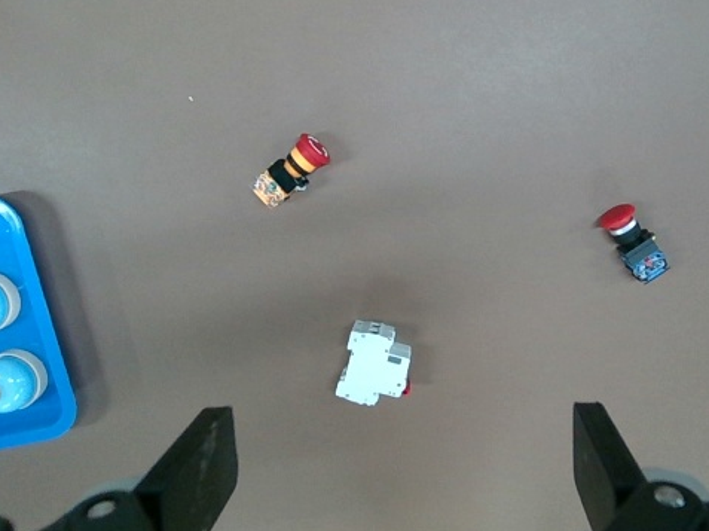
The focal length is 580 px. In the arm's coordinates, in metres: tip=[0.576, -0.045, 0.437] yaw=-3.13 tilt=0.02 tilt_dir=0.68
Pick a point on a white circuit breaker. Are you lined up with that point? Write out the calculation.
White circuit breaker: pixel (376, 368)
Spot straight below the gripper: (435, 208)
Error right in the picture ≈ -0.061 m
Error up in the picture ≈ -0.159 m
Picture right, in the arm's axes = (cos(yaw), sin(yaw)) = (cos(-3.13), sin(-3.13)) = (-1.000, -0.012)
Picture up, in the arm's axes = (-sin(yaw), cos(yaw)) = (0.012, -1.000)
Move = error right × picture right + error up × picture up = -0.061 × (-1.000, -0.012) + (-0.159) × (0.012, -1.000) = (0.059, 0.160) m
New position = tip + move = (0.576, -0.045) + (0.059, 0.160) = (0.635, 0.115) m
Length of the move = √(0.059² + 0.160²) = 0.171 m
Lined up (within 0.02 m)? 0.171 ≥ 0.02, so no
